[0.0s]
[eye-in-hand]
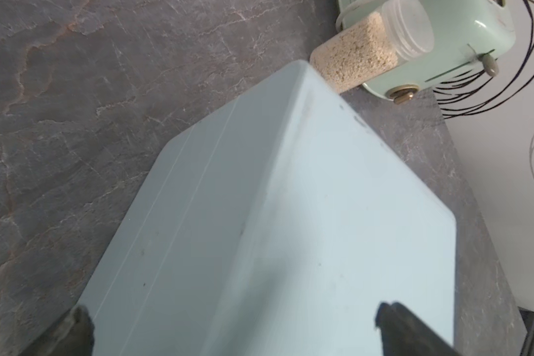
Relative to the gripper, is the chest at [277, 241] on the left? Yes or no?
no

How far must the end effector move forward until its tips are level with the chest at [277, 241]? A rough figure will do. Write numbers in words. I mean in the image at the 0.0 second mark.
twenty-two millimetres

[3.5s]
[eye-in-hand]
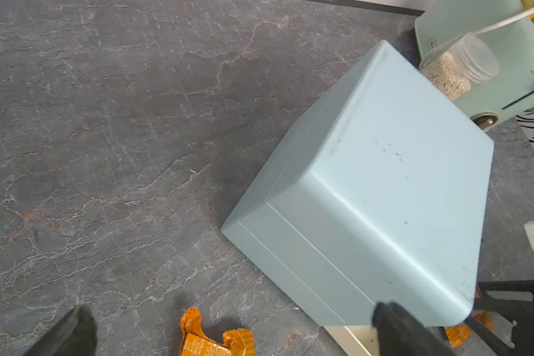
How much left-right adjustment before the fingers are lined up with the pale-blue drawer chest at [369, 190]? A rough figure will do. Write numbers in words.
right eighty-eight millimetres

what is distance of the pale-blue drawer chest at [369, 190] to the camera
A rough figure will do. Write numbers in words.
two hundred fifteen millimetres

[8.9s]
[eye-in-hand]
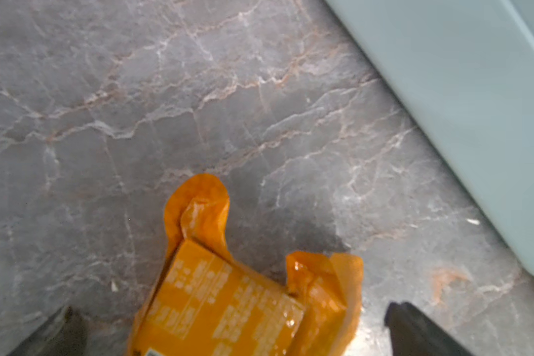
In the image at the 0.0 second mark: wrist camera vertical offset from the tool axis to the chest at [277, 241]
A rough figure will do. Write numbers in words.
up six millimetres

